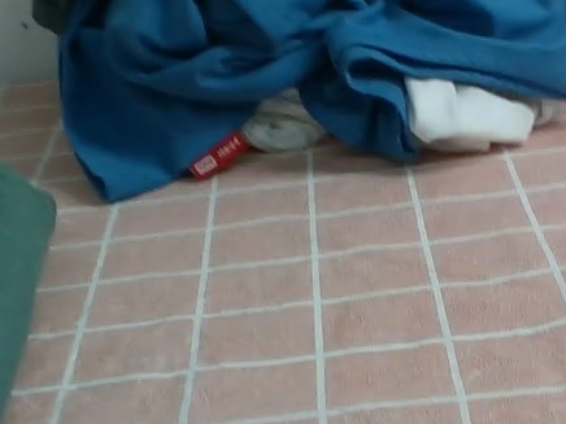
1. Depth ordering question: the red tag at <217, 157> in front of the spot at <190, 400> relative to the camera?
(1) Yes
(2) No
2
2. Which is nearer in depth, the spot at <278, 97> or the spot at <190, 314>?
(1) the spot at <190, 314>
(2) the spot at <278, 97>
1
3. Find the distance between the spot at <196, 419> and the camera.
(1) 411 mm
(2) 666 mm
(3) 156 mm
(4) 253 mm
1
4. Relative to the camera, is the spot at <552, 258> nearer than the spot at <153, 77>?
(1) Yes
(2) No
1
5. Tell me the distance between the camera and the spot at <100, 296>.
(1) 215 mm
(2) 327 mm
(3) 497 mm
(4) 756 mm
3
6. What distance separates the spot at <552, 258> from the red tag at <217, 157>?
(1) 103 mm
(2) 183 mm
2
